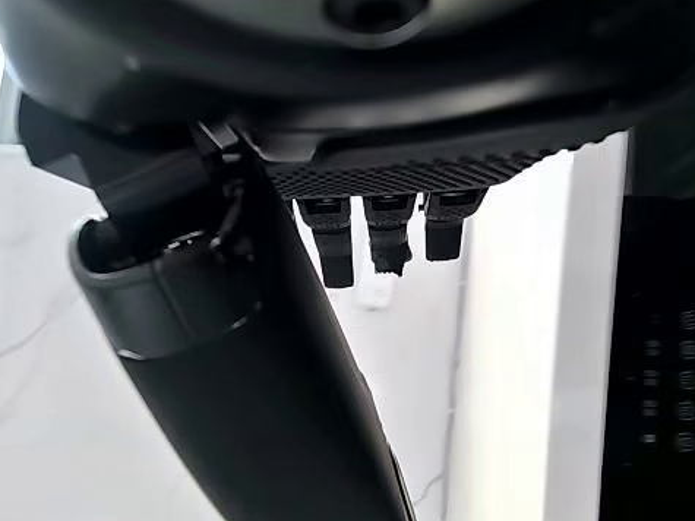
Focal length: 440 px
Query: Let me check the distance from the spot at (476, 180) to the spot at (471, 299).
A. 349 mm
B. 665 mm
Result: B. 665 mm
Query: Does the spot at (463, 319) or the spot at (215, 347) sit farther from the camera?
A. the spot at (463, 319)
B. the spot at (215, 347)
Result: A. the spot at (463, 319)
Query: How far away does the spot at (340, 264) sit from the point where this was shot?
A. 702 mm
B. 441 mm
C. 174 mm
D. 277 mm
Result: C. 174 mm
